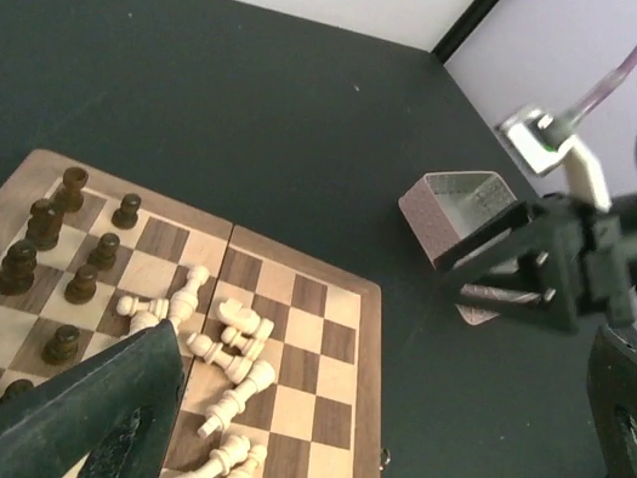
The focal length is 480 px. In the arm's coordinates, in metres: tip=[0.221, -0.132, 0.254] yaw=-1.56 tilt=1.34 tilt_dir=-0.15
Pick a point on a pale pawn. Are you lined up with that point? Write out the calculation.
Pale pawn: at (231, 405)
Where the gripper would land if lowered straight down: below the image
Offset right in the image ~ 0.036 m
Offset up in the image ~ 0.078 m
Image right, in the arm's axes = (cos(yaw), sin(yaw)) = (cos(-1.56), sin(-1.56)) = (0.011, -1.000)
Image up, in the arm's axes = (-sin(yaw), cos(yaw)) = (1.000, 0.011)
Move = offset right * image right + offset up * image up = 0.036 * (0.011, -1.000) + 0.078 * (1.000, 0.011) = (0.078, -0.035) m
Goal = tip + move = (0.221, -0.132) + (0.078, -0.035) = (0.299, -0.167) m
Length of the move = sqrt(0.078**2 + (-0.035)**2) = 0.085 m
Lined up (within 0.02 m)? 0.085 >= 0.02, so no
